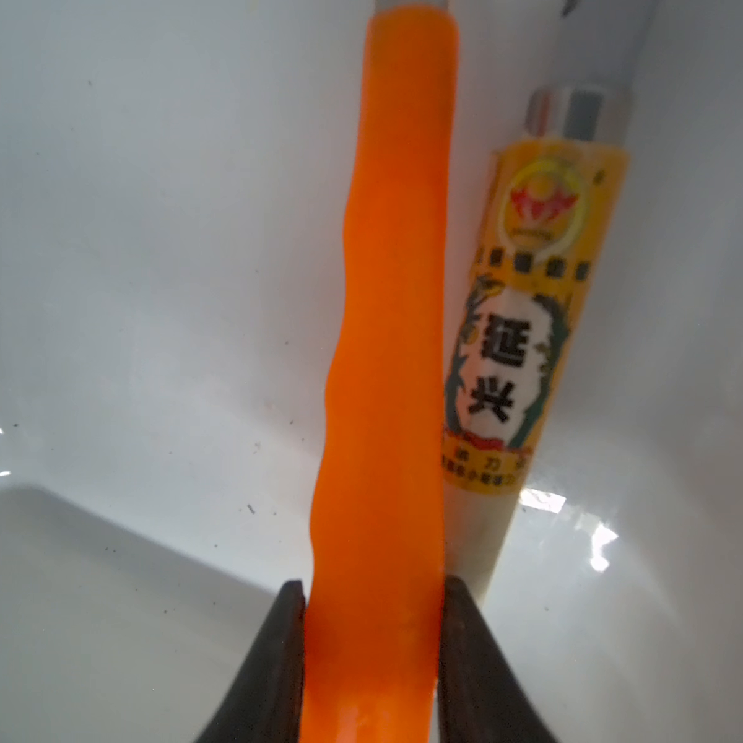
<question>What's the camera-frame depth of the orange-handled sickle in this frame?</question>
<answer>0.077 metres</answer>
